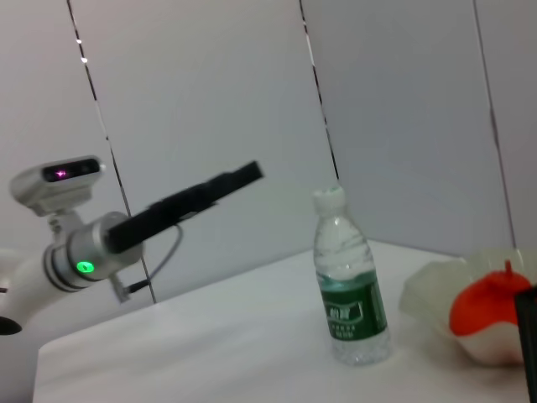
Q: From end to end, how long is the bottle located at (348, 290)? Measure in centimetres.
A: about 18.0 centimeters
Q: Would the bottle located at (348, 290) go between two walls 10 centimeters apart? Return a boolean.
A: true
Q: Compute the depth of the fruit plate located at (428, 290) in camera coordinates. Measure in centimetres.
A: about 55.6 centimeters
